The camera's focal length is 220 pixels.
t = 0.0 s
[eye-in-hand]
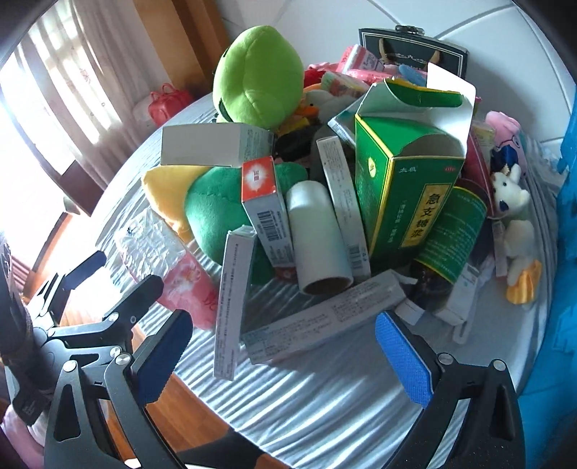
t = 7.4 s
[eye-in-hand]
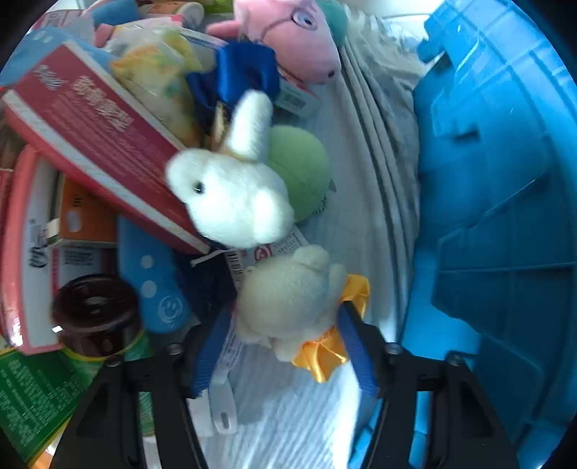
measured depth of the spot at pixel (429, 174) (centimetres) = 18
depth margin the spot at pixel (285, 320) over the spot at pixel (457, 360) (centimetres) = 4
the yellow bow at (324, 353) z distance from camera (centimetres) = 11
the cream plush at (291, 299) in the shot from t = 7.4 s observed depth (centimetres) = 10
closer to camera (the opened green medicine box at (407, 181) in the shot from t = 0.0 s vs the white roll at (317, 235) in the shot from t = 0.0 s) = opened green medicine box
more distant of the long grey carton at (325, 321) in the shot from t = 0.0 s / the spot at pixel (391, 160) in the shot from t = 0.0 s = long grey carton at (325, 321) in the shot from t = 0.0 s
